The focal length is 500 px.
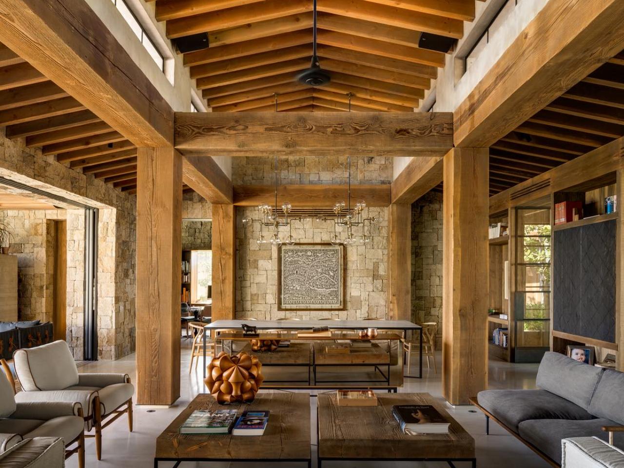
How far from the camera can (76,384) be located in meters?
4.36

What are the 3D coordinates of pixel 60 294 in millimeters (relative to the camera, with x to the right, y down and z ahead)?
(-5007, 1200, 9891)

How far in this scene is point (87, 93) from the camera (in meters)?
3.69

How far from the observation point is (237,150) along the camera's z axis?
5.36 meters

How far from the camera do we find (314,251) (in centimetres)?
1026

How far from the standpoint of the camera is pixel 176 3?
15.0ft

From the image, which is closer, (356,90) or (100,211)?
(356,90)

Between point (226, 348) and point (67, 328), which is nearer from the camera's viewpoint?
point (226, 348)

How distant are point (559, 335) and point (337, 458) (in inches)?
196

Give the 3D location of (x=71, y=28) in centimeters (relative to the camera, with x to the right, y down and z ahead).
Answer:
(-143, -123, 296)

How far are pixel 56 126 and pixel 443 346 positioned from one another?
491 cm

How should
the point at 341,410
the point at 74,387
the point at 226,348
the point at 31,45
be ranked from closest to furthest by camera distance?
the point at 31,45 < the point at 341,410 < the point at 74,387 < the point at 226,348

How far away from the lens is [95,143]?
6.25 m

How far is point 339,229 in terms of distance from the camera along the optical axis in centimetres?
1038

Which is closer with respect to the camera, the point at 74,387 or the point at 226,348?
the point at 74,387

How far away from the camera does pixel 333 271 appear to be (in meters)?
10.2

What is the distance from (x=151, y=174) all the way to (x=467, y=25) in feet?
11.5

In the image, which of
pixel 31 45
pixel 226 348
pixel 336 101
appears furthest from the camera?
pixel 336 101

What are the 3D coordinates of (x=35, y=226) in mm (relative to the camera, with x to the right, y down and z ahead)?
(-5312, -136, 9531)

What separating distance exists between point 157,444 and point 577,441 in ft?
7.44

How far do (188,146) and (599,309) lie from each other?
16.6ft

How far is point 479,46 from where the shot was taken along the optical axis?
4727mm

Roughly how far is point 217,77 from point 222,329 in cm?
329
